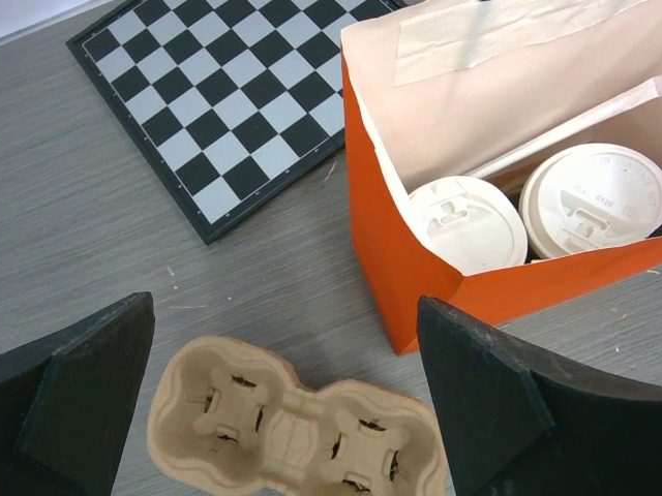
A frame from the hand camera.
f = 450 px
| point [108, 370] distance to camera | 10.8cm |
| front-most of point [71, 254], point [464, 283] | Point [464, 283] |
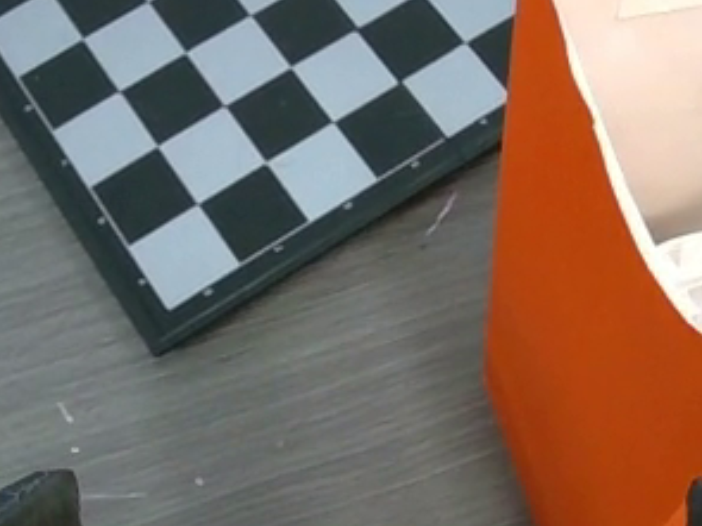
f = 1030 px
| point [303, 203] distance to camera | 45.4cm |
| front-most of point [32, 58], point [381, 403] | Point [381, 403] |
